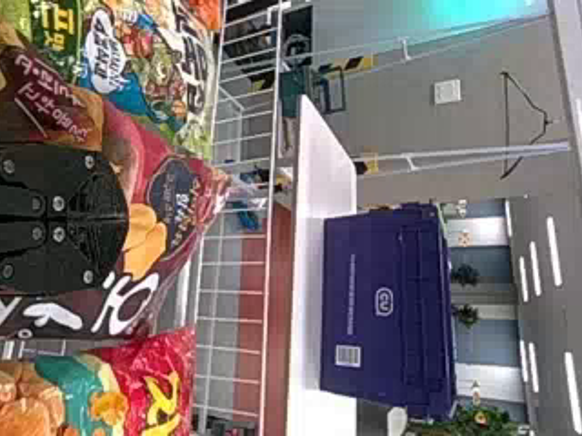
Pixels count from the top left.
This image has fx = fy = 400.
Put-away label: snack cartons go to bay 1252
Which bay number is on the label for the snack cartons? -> Bay 1252
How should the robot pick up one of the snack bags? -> Grip it gently so the bag doesn't burst and the snacks inside aren't crushed.
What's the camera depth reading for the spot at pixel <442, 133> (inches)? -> 81.1 inches.
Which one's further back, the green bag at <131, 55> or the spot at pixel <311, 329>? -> The spot at pixel <311, 329>.
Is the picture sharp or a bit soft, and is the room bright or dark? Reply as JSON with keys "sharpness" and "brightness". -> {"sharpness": "a bit soft", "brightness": "bright"}
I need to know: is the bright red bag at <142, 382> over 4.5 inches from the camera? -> Yes.
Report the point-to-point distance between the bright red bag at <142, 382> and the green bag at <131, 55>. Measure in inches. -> 9.5 inches.
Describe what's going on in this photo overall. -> The view is turned on its side and shows colorful snack bags on a white wire rack, with a dark gripper in front of them. A dark blue plastic crate sits on a white surface nearby. Behind it are a grey wall with a hanger, some plants and rows of ceiling lights.
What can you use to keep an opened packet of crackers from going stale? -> A clip or an airtight container
